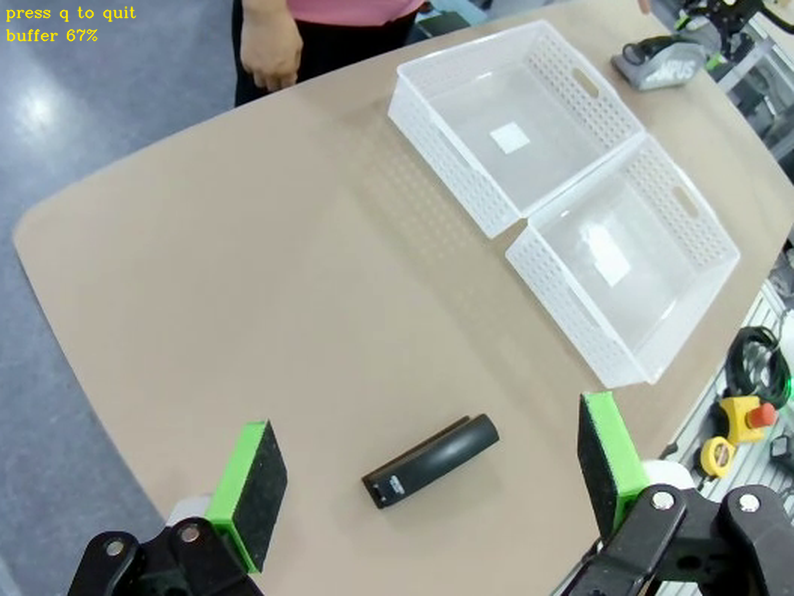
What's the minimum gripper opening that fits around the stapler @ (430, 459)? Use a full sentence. A grasp on the stapler @ (430, 459) requires a jaw opening of about 1.3 inches.
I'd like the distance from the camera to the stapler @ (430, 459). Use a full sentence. The estimated depth of the stapler @ (430, 459) from the camera is 17.2 inches.
